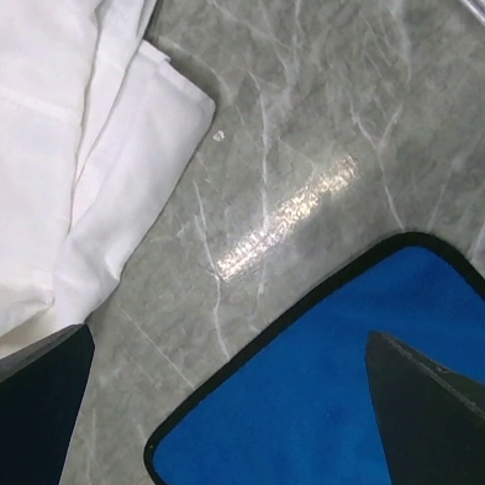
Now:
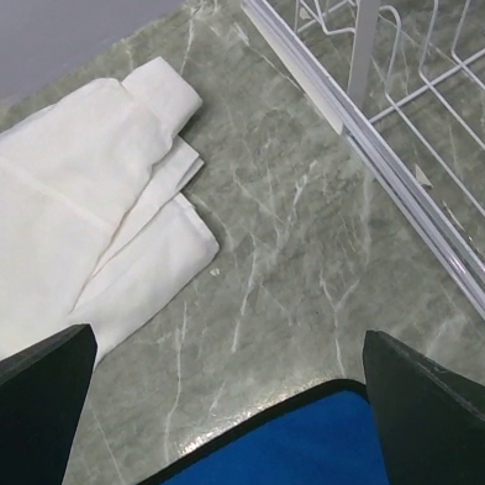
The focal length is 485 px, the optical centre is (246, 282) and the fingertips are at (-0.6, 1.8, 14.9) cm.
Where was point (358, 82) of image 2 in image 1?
out of view
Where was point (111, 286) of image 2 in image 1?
[104, 189]
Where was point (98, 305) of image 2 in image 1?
[97, 216]
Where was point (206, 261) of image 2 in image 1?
[205, 126]
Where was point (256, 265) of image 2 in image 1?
[267, 116]
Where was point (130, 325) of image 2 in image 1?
[140, 225]
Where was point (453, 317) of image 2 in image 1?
out of view
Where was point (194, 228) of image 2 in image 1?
[177, 90]
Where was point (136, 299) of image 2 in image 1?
[137, 196]
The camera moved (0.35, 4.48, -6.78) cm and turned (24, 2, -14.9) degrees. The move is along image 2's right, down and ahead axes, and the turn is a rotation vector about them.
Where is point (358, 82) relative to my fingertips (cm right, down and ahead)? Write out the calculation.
In image 1: out of view, so can't triangulate
Depth by eye ≈ 31.3 cm
Right of the camera = (x - centre x) · depth / focal length = (358 - 246) · 31.3 / 485 = 7.2 cm
Down from the camera = (y - centre y) · depth / focal length = (82 - 282) · 31.3 / 485 = -12.9 cm
Offset = (right, down, depth) - fingertips = (7.2, -12.9, 31.3) - (-0.6, 1.8, 14.9) = (7.8, -14.7, 16.4) cm
If I closed now, would that point be between the fingertips? no
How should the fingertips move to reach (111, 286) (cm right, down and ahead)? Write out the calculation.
In image 1: (104, 189)
Lens distortion: small
Without the rotation = (104, 189) rotated by (-24, -2, 14.9) degrees = (89, 357)
Shift in y = 357 - 286 = 71 px
Pixels from centre = 357 - 282 = 75 px
Depth = (focal length · move down - pixels from centre · move ahead) / shift = (485 · 4.48 - 75 · (-6.78)) / 71 = (2172.8 - (-508.5)) / 71 = 2681.3 / 71 = 37.8 cm
Right of the camera = (x - centre x) · depth / focal length = (111 - 246) · 37.8 / 485 = -10.5 cm
Down from the camera = (y - centre y) · depth / focal length = (286 - 282) · 37.8 / 485 = 0.3 cm
Offset = (right, down, depth) - fingertips = (-10.5, 0.3, 37.8) - (-0.6, 1.8, 14.9) = (-9.9, -1.5, 22.9) cm
If I closed now, would that point be between the fingertips? no
